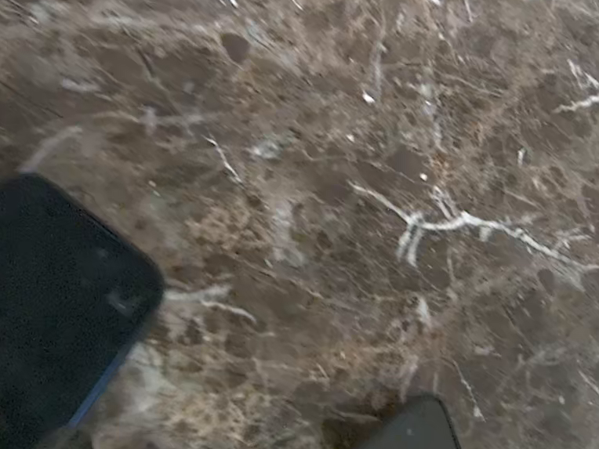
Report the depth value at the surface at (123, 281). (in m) Roughly 0.214 m.
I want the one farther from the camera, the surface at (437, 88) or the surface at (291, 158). The surface at (437, 88) is the farther one.
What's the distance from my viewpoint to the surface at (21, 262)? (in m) About 0.201 m from the camera.
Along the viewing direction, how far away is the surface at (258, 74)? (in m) 0.280 m from the camera.
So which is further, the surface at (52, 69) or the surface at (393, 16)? That's the surface at (393, 16).
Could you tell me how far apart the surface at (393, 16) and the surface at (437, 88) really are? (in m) Straight line: 0.055 m.
